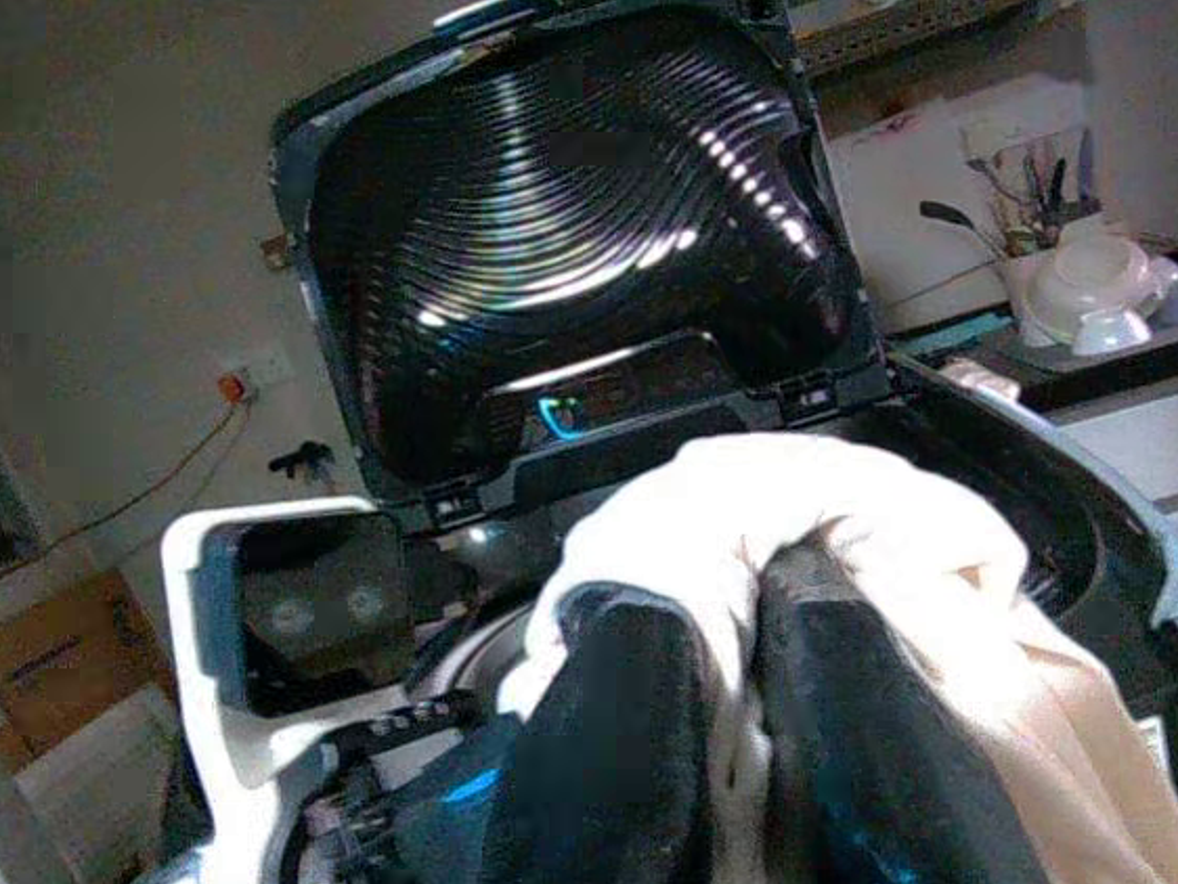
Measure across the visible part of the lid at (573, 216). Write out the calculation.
Actual span ~ 49.6 cm
Opposite edges: (305, 292), (820, 148)
Span in the image = sqrt((820 - 305)**2 + (292 - 148)**2) = 535 px
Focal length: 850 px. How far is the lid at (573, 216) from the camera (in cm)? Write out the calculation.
Distance from the camera = focal length * actual span / span in the image = 850 * 49.6 / 535 = 78.8 cm
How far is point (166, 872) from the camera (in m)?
0.215
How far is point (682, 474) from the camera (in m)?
0.102
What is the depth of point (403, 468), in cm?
81.9
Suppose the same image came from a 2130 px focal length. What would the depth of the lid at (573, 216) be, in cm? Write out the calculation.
Distance from the camera = focal length * actual span / span in the image = 2130 * 49.6 / 535 = 197.5 cm
